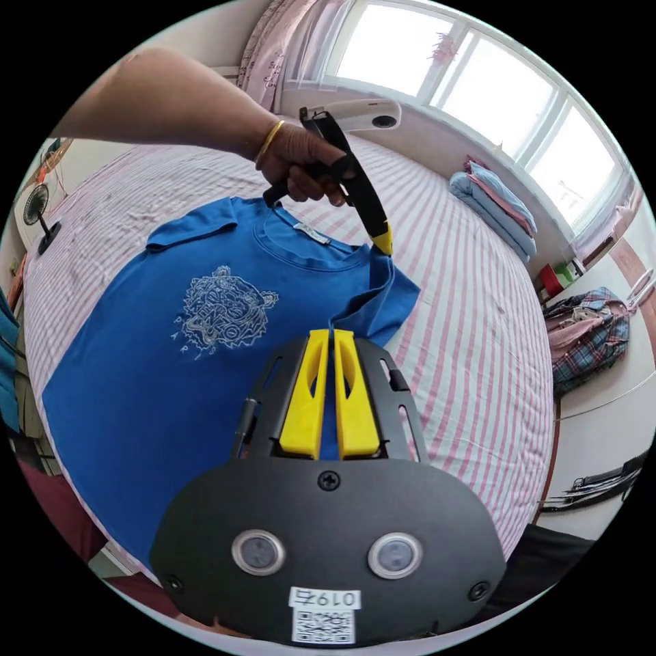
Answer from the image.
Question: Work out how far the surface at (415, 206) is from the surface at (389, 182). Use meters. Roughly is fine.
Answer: Somewhere around 0.17 m.

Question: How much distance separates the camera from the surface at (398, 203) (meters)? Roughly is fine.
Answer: Approximately 0.56 m.

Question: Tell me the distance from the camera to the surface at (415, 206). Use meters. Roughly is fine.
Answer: Close to 0.59 m.

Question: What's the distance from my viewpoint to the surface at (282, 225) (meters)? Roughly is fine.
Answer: 0.38 m from the camera.

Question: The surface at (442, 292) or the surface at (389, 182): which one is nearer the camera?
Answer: The closer one is the surface at (442, 292).

